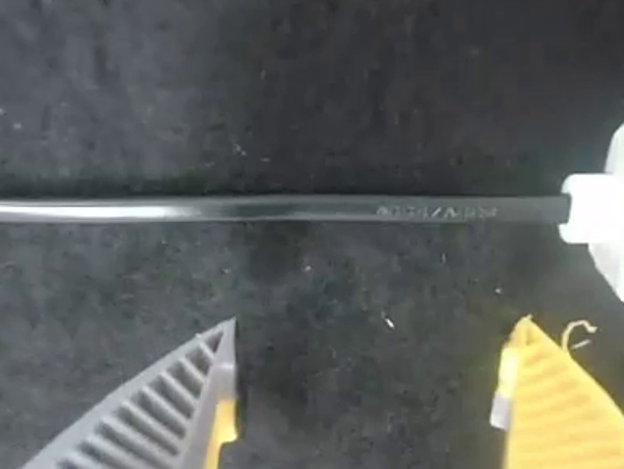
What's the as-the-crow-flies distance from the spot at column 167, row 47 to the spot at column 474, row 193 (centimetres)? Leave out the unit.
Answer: 5.8
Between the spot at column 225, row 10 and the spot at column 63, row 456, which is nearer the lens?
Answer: spot at column 63, row 456
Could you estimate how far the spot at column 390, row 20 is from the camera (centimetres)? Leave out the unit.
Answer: 11.6
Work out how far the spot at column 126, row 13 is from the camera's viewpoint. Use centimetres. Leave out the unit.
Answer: 11.4
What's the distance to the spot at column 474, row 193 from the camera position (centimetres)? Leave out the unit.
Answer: 13.0
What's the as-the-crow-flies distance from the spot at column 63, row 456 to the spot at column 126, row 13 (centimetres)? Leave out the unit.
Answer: 6.6
